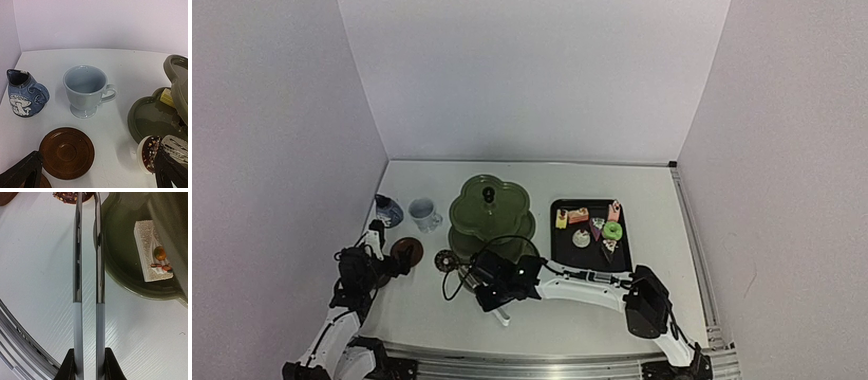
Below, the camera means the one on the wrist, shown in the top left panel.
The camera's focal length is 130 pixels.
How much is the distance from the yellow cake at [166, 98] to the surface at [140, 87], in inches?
It's about 3.6 in.
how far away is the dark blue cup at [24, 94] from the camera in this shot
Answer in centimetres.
It's about 25.6 cm away.
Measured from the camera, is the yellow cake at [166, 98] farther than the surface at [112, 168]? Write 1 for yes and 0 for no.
1
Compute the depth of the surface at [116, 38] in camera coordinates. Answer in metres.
Estimated at 0.541 m.
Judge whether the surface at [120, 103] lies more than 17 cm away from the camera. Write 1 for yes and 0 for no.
1
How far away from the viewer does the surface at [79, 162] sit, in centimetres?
It's 23.0 cm away.
